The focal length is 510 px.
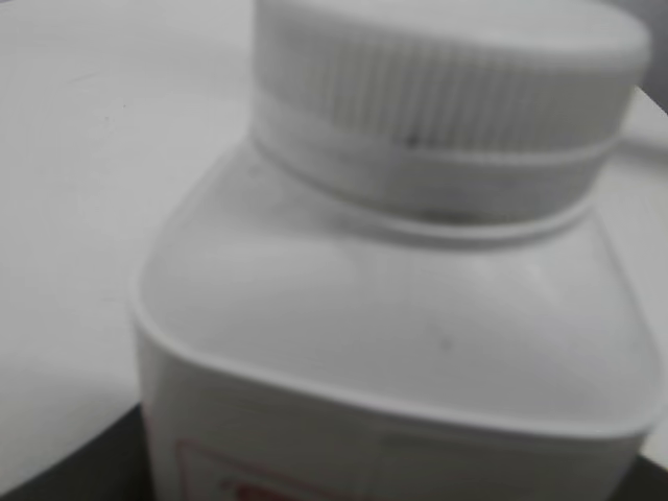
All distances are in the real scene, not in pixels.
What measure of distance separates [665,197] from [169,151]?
11.09 inches

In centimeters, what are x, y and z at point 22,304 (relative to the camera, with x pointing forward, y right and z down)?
(17.6, -10.6, 2.4)

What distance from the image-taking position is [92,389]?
0.156 metres

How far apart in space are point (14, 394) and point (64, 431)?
21 mm

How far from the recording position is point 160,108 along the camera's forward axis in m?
0.295

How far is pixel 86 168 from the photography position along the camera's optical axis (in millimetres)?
240

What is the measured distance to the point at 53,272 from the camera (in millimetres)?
189

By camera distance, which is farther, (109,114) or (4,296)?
(109,114)

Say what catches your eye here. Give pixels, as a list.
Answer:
- cap (449, 94)

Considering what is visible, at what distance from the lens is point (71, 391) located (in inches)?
6.07

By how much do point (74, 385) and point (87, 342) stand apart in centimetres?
1.6

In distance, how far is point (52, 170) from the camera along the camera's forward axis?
23.6 centimetres

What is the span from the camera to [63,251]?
0.650ft

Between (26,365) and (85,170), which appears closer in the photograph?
(26,365)

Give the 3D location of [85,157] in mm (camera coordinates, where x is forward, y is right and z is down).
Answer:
(248, -119, -37)

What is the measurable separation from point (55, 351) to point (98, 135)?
0.448 feet

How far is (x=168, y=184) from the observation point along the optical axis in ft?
0.799
